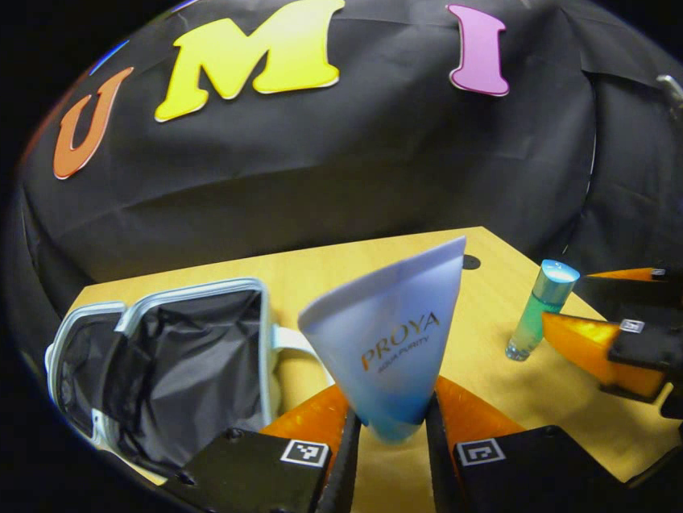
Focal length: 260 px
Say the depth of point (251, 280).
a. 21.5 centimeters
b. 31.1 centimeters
b
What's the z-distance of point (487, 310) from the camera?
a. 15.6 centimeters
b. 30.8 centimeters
b
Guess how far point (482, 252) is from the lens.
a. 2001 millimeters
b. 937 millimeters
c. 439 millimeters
c
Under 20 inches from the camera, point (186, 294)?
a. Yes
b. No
a
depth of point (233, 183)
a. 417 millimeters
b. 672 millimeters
a
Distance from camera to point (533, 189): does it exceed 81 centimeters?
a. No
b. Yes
a
